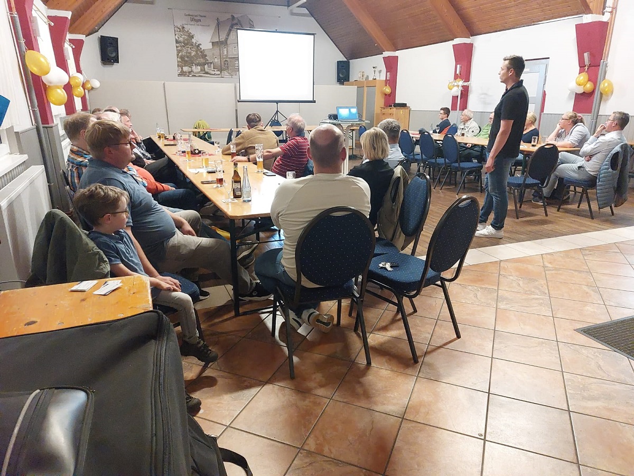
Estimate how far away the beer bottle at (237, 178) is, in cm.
279.7
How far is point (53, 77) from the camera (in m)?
3.896
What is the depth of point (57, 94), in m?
4.051
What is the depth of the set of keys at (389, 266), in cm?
220.7
